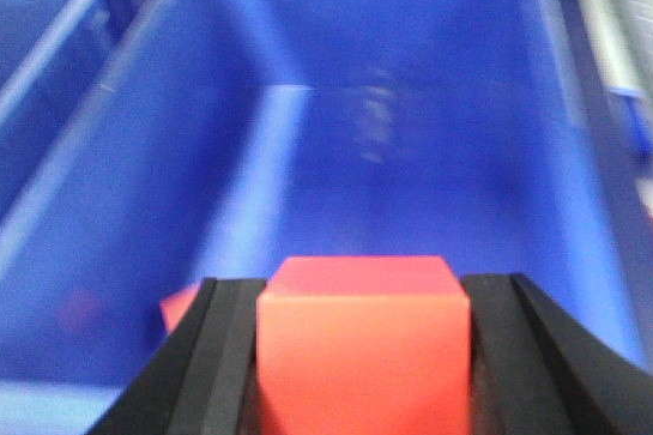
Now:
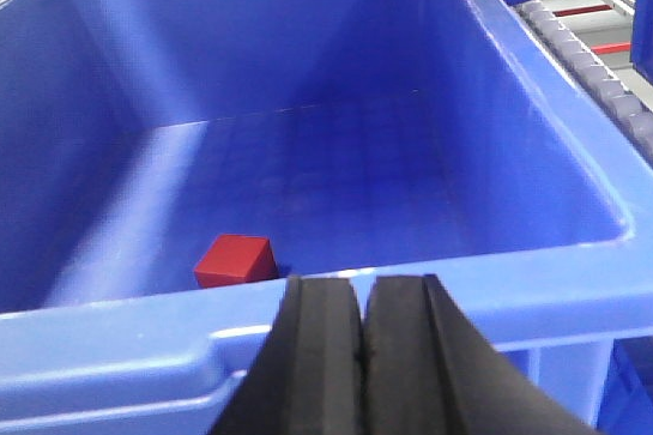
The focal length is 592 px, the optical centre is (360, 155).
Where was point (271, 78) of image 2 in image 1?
[374, 59]
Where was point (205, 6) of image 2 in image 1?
out of view
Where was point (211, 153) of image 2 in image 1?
[317, 126]
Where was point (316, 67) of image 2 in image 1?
[417, 55]
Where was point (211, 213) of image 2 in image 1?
[319, 194]
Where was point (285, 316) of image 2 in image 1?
on the gripper
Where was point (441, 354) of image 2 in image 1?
on the gripper
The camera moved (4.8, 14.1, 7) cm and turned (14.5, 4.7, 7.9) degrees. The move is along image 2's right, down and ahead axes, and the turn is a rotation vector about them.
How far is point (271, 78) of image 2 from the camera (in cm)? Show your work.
Match in image 1: (374, 59)
Lens distortion: small
Corrected for the turn = (374, 59) rotated by (-14.5, -4.7, -7.9) degrees = (322, 212)
Disparity in y = 212 - 78 = 134 px
Pixels from centre = 212 - 155 = 57 px
Depth = (focal length * move down - pixels from centre * move ahead) / disparity = (592 * 14.1 - 57 * 7) / 134 = (8347.2 - 399) / 134 = 7948.2 / 134 = 59.3 cm
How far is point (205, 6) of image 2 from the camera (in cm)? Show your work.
Match in image 1: out of view, so can't triangulate
Depth ≈ 56.3 cm
